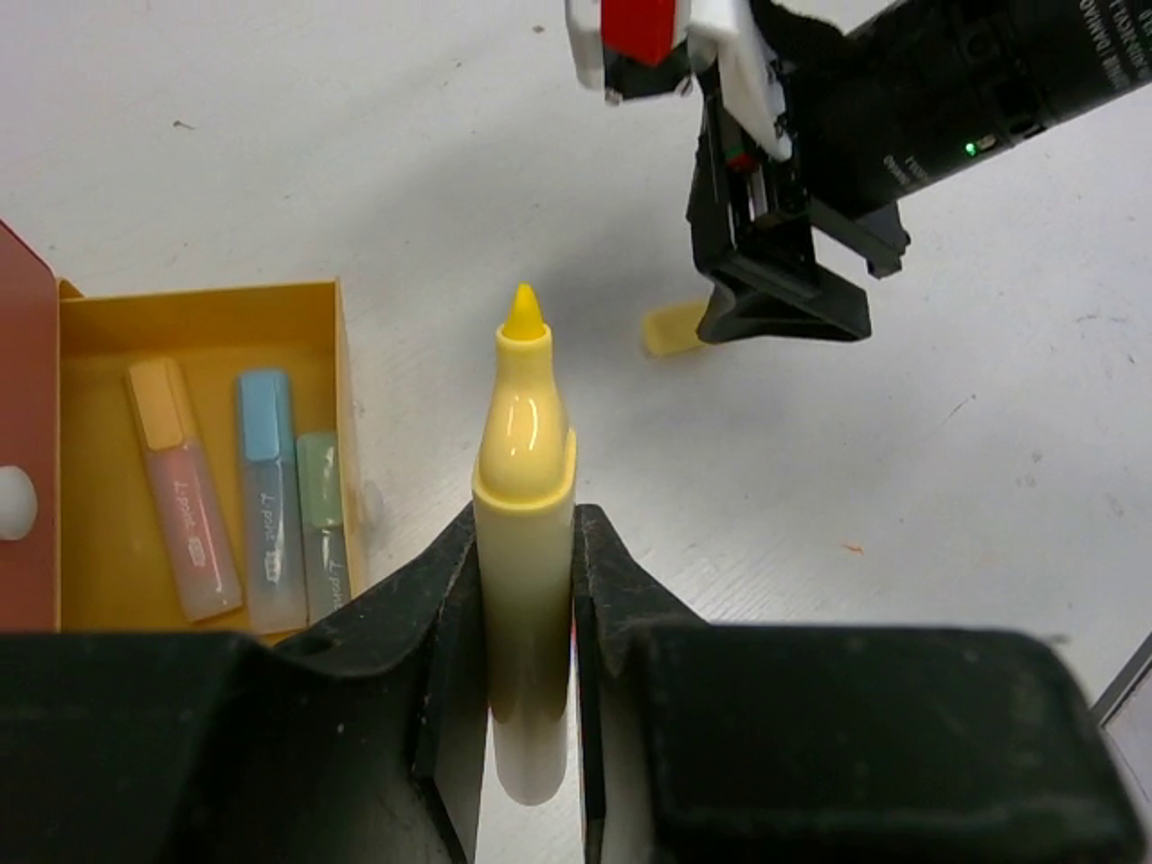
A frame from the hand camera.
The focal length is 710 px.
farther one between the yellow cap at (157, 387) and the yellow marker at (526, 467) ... yellow cap
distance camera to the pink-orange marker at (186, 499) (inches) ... 11.6
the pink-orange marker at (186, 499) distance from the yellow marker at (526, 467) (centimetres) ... 25.3
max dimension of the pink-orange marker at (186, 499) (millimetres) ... 113
